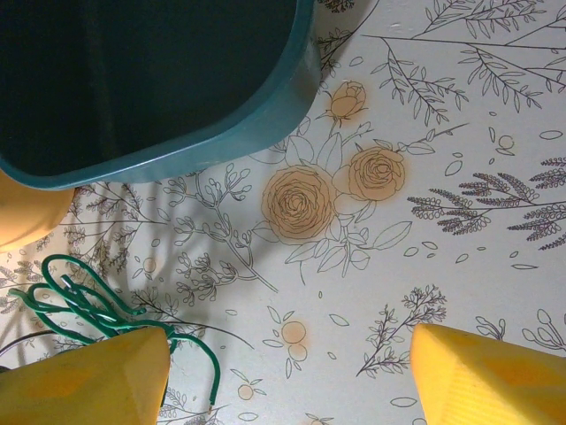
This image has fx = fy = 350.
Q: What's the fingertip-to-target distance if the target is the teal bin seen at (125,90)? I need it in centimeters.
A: The gap is 18.9 centimeters.
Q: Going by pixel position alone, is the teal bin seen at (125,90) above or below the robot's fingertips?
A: The teal bin seen at (125,90) appears above the robot's fingertips in the frame.
